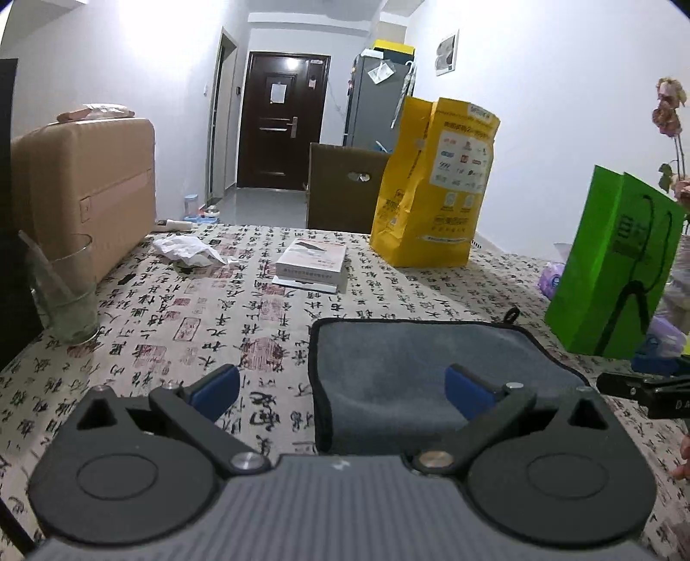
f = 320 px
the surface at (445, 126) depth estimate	18.1 inches
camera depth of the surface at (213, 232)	24.8 inches
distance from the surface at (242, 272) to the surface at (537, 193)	47.6 inches
